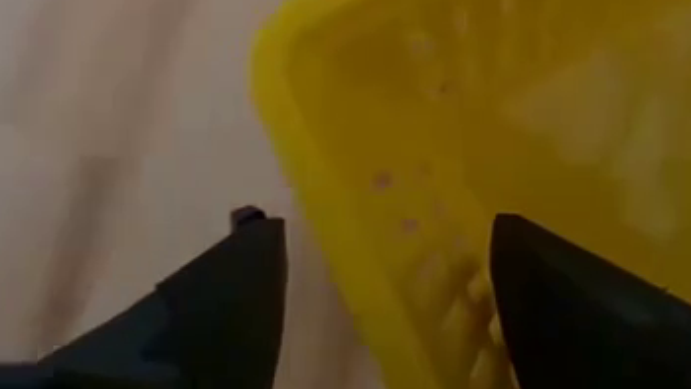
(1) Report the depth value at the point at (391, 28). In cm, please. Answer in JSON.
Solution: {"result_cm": 9.9}
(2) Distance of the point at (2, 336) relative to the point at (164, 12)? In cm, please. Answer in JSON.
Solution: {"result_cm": 9.3}
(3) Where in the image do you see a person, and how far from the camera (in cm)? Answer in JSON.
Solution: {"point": null, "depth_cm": null}
